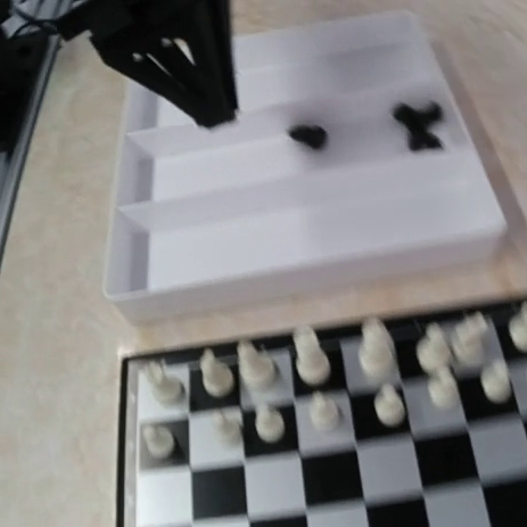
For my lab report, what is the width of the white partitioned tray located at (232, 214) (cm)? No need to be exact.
approx. 27 centimetres
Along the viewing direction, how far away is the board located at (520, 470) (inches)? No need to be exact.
approx. 12 inches
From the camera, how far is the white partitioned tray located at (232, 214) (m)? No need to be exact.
approx. 0.43 metres
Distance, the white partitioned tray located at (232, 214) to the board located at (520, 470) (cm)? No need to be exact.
approx. 27 centimetres
